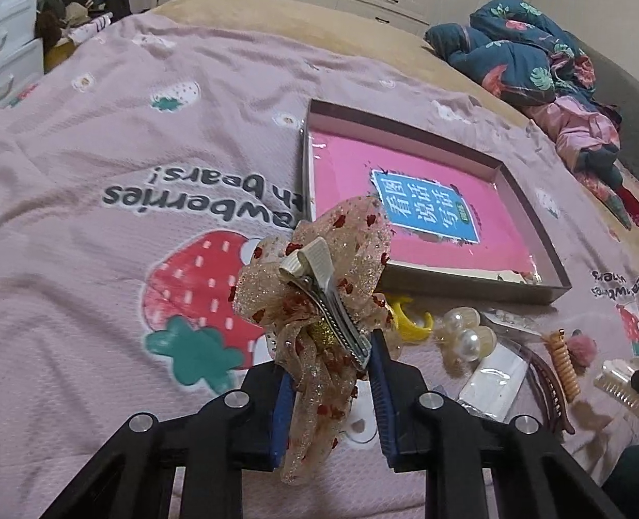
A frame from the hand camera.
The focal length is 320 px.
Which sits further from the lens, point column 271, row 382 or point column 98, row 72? point column 98, row 72
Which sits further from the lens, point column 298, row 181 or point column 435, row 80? point column 435, row 80
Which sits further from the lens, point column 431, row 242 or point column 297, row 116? point column 297, row 116
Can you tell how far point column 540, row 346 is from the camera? 0.255 meters
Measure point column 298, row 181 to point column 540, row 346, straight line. 0.292 meters
